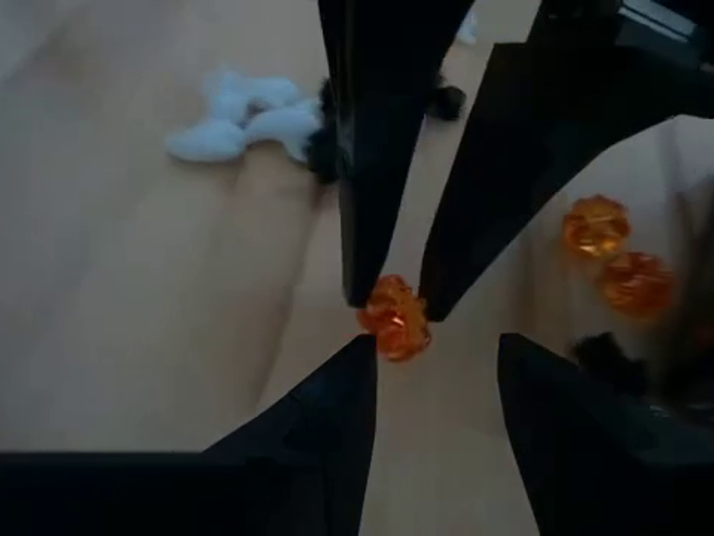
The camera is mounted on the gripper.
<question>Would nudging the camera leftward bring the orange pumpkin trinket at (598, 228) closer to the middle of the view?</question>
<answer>no</answer>
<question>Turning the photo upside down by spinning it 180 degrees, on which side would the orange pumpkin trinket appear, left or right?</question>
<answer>left</answer>
